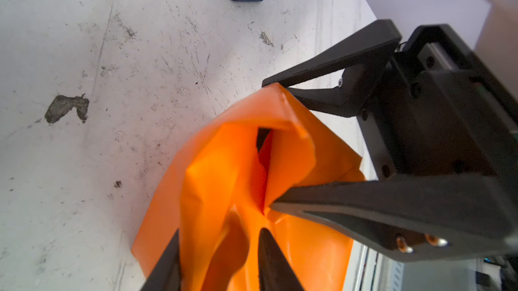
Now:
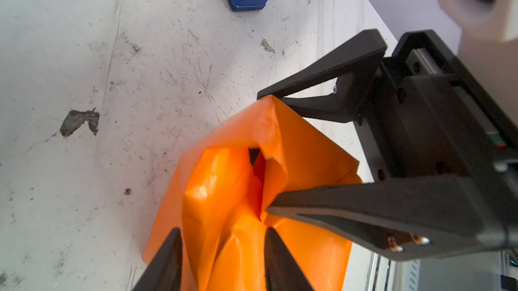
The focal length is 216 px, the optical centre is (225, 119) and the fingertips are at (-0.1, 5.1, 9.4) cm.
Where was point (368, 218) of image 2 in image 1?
[384, 217]
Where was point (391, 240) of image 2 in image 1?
[400, 240]
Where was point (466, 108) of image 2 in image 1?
[487, 105]
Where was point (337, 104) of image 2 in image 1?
[342, 97]
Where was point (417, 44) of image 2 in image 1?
[431, 38]
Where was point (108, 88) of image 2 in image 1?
[99, 73]
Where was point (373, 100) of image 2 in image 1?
[380, 95]
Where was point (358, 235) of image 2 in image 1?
[365, 235]
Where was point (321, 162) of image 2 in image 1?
[325, 156]
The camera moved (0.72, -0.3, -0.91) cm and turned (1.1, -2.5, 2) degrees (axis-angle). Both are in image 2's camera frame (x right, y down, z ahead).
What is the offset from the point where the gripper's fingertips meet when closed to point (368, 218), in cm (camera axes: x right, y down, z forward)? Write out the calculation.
Match in image 1: (384, 217)
Lens distortion: small
Corrected for the turn = (384, 217) rotated by (-1.1, 2.5, -2) degrees = (404, 220)
Parallax in x = 404 - 368 = 36 px
Pixels from centre = 404 - 225 = 179 px
Depth = (focal length · move right - pixels from centre · move ahead) / parallax = (216 · 0.72 - 179 · (-0.91)) / 36 = (155.52 - (-162.89)) / 36 = 318.41 / 36 = 8.8 cm
Right of the camera ≈ 5.9 cm
Down from the camera ≈ 3.8 cm
From the fingertips = (right, down, depth) - fingertips = (5.9, 3.8, 8.8) - (-0.1, 5.1, 9.4) = (6.0, -1.3, -0.6) cm
If I closed now, would that point be between the fingertips? no
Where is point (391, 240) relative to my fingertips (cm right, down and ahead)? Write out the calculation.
Match in image 1: (400, 240)
Lens distortion: small
Corrected for the turn = (400, 240) rotated by (-1.1, 2.5, -2) degrees = (423, 244)
Parallax in x = 423 - 391 = 32 px
Pixels from centre = 423 - 225 = 198 px
Depth = (focal length · move right - pixels from centre · move ahead) / parallax = (216 · 0.72 - 198 · (-0.91)) / 32 = (155.52 - (-180.18)) / 32 = 335.7 / 32 = 10.5 cm
Right of the camera ≈ 8.1 cm
Down from the camera ≈ 5.5 cm
From the fingertips = (right, down, depth) - fingertips = (8.1, 5.5, 10.5) - (-0.1, 5.1, 9.4) = (8.2, 0.4, 1.1) cm
If I closed now, would that point be between the fingertips? no
